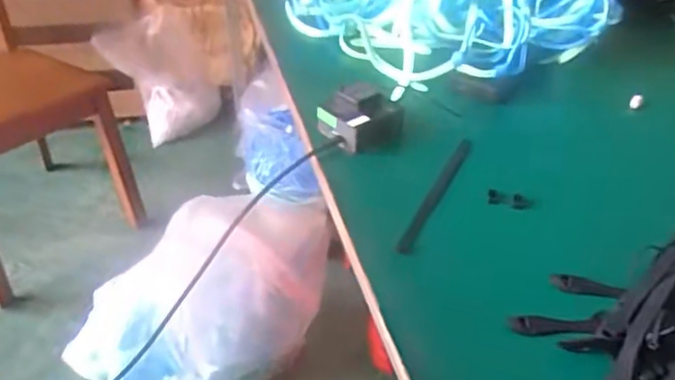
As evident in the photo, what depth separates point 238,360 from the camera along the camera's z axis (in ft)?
3.668

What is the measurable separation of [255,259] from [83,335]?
0.409m

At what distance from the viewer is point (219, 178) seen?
189.5 cm

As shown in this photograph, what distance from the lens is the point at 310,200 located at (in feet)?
4.648

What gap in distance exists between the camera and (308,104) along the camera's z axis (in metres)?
0.989

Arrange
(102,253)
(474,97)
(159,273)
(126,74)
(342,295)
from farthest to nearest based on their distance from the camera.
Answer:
1. (126,74)
2. (102,253)
3. (342,295)
4. (159,273)
5. (474,97)

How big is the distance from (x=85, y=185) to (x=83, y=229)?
0.536 ft

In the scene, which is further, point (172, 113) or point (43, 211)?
point (172, 113)

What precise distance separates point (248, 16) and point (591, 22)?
1.535 meters

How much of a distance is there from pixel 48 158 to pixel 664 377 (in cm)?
185.9

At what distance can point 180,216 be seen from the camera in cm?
122.3

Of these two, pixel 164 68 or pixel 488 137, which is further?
pixel 164 68

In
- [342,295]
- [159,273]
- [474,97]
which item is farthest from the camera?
[342,295]

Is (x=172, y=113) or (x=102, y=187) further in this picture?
(x=172, y=113)

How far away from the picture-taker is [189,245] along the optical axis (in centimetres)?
114.6

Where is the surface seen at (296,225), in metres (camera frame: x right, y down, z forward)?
(-0.094, 0.082, 1.381)

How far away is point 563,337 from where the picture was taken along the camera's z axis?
0.470 metres

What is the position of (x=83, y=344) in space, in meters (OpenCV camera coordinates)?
(-0.528, 0.321, 1.256)

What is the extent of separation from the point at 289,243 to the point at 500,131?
661 millimetres

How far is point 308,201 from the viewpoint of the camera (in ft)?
4.650

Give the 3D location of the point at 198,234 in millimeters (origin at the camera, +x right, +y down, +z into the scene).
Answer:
(-271, 88, 1178)

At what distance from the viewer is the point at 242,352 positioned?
1.133 metres

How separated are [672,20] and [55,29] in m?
1.829
